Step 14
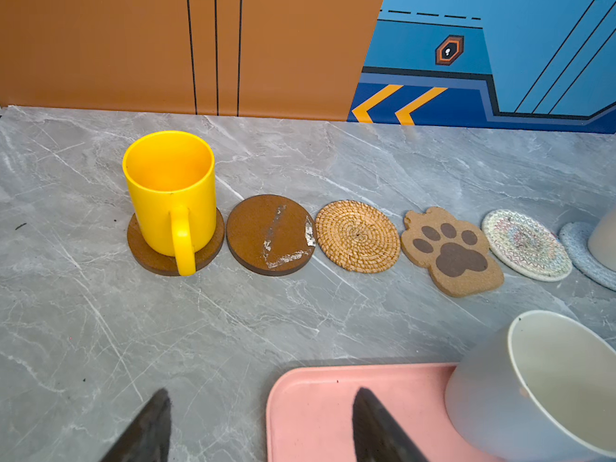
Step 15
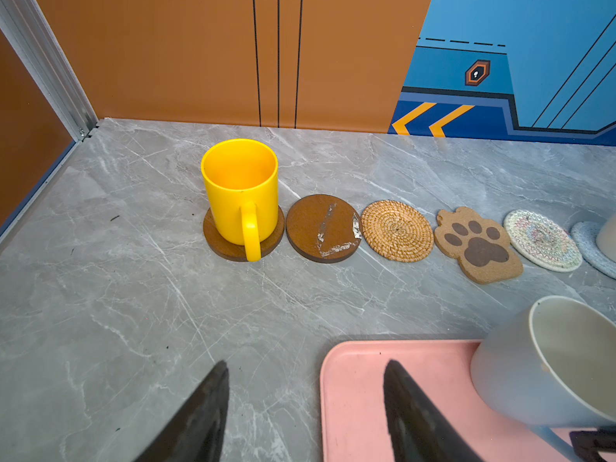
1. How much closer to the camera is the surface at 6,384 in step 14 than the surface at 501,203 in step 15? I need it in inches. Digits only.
8.5
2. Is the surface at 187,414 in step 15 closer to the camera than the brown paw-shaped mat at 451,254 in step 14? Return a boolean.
true
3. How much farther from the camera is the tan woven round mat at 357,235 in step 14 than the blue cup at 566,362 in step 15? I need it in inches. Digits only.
6.6
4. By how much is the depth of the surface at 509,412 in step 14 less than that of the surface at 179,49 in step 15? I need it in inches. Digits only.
8.2
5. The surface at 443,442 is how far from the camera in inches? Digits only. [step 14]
11.2
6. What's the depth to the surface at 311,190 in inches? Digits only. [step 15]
16.7
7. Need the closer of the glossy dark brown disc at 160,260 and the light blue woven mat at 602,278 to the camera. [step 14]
glossy dark brown disc
